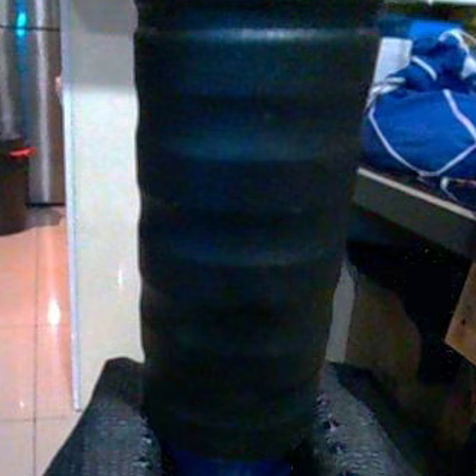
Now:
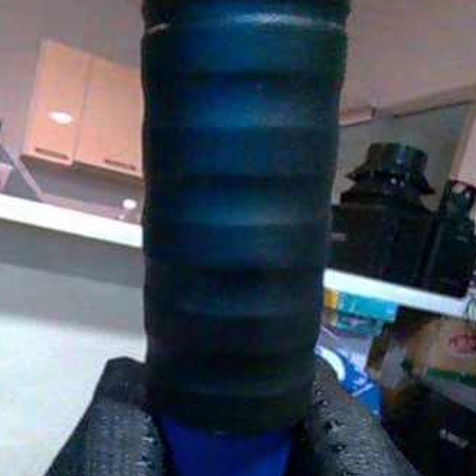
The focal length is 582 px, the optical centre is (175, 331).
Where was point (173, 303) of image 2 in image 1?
on the gripper
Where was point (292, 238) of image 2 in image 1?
on the gripper
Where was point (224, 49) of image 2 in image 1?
on the gripper
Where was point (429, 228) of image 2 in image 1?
out of view
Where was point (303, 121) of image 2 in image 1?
on the gripper
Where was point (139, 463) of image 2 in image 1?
on the gripper
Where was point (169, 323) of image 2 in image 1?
on the gripper
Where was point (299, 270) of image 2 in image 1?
on the gripper
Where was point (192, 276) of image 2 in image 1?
on the gripper
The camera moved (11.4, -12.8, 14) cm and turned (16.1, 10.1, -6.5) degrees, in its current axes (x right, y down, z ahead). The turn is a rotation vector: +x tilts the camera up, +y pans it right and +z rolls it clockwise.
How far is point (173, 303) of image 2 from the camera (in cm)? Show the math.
Same point in image 1: it moves with the camera, so can't triangulate
Depth by eye ~ 6.9 cm
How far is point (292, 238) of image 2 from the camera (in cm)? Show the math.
Same point in image 1: it moves with the camera, so can't triangulate
Depth by eye ~ 6.7 cm
